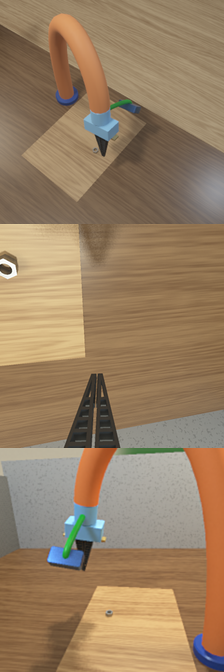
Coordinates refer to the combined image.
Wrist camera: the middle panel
Question: If you stretched a string from the nut at (4, 271) straight to pixel (182, 393), how long would it be?
1. 2512 millimetres 2. 568 millimetres 3. 1194 millimetres 4. 5285 millimetres
Answer: 2. 568 millimetres

Question: From this vantage point, how far off is pixel (182, 393)?
1. 584 millimetres 2. 410 millimetres
Answer: 1. 584 millimetres

Question: Need depth of the nut at (4, 271) from the camera.
1. 113 millimetres 2. 195 millimetres
Answer: 2. 195 millimetres

Question: Tell me the distance from the viewpoint to pixel (216, 266).
1. 246 millimetres 2. 854 millimetres 3. 458 millimetres
Answer: 1. 246 millimetres

Question: What's the distance to pixel (164, 440) from the camera position?
1. 1075 millimetres 2. 738 millimetres
Answer: 2. 738 millimetres

Question: Kindly provide the distance between pixel (216, 266) and pixel (104, 330).
1. 116 millimetres 2. 179 millimetres
Answer: 2. 179 millimetres

Question: how far behind pixel (92, 226), depth-wise, is pixel (141, 312)?
1. 100 millimetres 2. 66 millimetres 3. 44 millimetres 4. 151 millimetres
Answer: 1. 100 millimetres

Question: Guess how far pixel (104, 330) is from the lens.
1. 164 millimetres 2. 299 millimetres
Answer: 2. 299 millimetres

